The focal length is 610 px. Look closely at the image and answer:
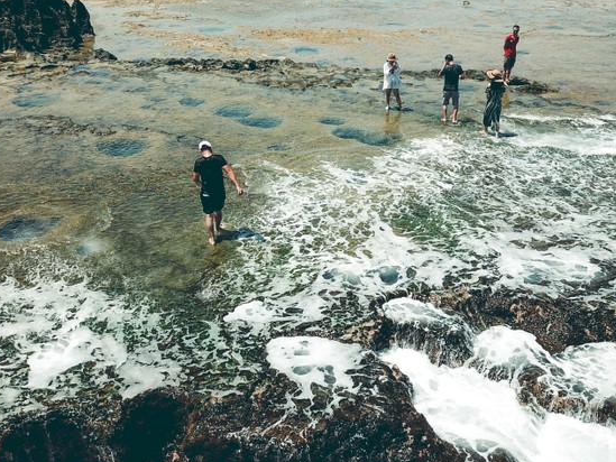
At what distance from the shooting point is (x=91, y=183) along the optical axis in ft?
42.0

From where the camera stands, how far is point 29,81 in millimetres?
19275

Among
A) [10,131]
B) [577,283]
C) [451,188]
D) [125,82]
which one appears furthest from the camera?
[125,82]

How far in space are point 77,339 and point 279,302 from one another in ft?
9.22

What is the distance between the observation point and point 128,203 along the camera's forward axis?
11.9m

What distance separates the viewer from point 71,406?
7.60 meters

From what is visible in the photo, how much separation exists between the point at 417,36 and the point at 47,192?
16.3 metres

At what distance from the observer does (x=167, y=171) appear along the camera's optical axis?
13263mm

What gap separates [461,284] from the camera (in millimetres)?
9426

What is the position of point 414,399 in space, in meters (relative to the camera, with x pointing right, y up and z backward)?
(1.39, -2.18, -7.92)

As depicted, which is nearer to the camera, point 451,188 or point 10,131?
point 451,188

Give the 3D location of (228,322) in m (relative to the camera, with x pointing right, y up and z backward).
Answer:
(-1.12, -1.29, -8.81)

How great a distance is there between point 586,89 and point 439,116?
514 cm

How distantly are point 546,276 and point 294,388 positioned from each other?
4.50 metres

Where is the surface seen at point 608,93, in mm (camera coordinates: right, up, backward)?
(8652, 3951, -17080)

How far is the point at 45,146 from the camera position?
47.7ft

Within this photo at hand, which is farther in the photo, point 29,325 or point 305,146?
point 305,146

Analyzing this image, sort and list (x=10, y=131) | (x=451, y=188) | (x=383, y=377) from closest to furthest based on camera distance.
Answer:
1. (x=383, y=377)
2. (x=451, y=188)
3. (x=10, y=131)

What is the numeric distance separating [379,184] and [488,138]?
12.3 feet

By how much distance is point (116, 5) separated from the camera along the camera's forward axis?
100 ft

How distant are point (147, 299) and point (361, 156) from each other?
6225 mm

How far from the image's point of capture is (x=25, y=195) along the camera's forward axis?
1232 cm

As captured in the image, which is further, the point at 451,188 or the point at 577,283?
the point at 451,188
